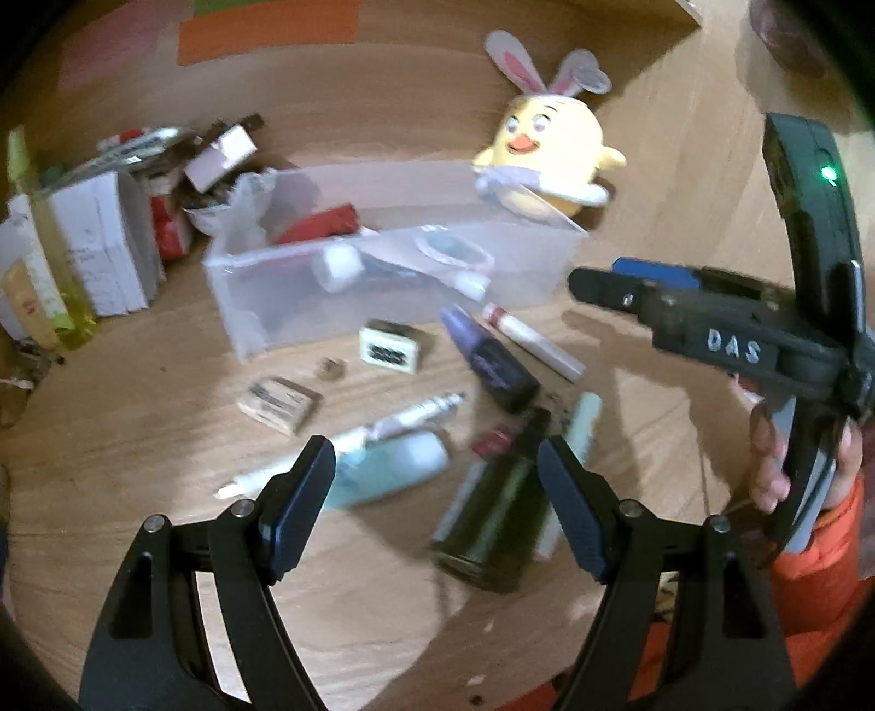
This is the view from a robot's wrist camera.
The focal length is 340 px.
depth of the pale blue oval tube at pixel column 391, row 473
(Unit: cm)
15.1 centimetres.
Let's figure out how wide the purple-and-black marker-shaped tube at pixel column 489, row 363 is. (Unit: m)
0.024 metres.
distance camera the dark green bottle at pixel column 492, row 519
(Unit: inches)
4.6 inches.
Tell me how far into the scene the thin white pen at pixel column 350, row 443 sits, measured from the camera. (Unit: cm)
16.2 centimetres.
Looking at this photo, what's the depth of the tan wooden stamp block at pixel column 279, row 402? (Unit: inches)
6.7 inches.
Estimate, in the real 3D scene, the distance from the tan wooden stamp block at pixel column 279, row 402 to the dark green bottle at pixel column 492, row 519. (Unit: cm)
12.7 centimetres.
